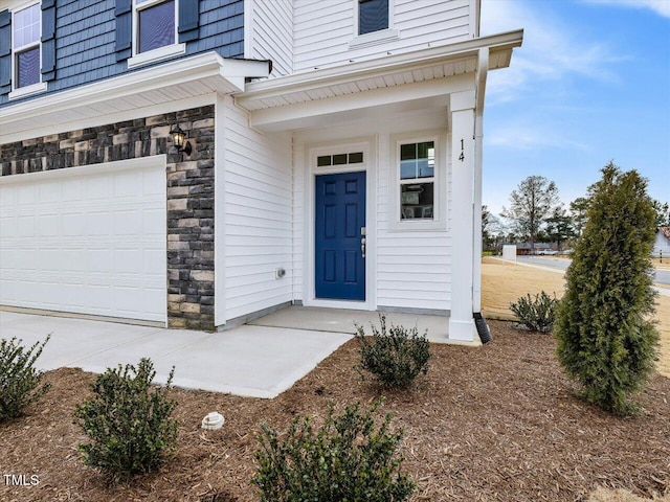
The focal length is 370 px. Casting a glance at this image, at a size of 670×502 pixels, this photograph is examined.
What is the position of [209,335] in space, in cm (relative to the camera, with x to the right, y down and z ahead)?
(-137, 92, 402)

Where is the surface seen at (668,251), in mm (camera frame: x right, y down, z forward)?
(28523, 45, 31328)

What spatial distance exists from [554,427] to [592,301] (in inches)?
28.7

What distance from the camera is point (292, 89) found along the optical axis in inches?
159

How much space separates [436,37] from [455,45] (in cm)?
193

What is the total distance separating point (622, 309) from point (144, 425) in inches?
97.9

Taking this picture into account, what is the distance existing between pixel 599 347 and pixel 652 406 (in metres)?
0.64

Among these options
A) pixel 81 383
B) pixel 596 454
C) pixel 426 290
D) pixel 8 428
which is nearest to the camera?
pixel 596 454

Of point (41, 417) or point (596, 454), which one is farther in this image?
point (41, 417)

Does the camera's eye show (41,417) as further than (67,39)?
No

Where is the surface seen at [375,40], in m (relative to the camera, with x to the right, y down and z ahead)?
(0.58, -3.03, 5.26)

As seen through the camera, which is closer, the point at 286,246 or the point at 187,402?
the point at 187,402

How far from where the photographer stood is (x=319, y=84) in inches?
154

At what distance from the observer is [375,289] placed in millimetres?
5172

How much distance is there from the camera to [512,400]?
7.54ft

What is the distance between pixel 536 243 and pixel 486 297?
3392cm

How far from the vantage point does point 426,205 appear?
16.2 ft

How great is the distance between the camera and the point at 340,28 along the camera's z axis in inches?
215

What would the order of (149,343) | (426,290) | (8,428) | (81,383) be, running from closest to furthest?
(8,428), (81,383), (149,343), (426,290)

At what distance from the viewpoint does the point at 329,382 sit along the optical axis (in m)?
2.61

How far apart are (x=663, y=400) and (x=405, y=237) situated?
3.12 metres

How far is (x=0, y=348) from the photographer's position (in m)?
2.21

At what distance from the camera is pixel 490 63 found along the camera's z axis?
11.2 feet
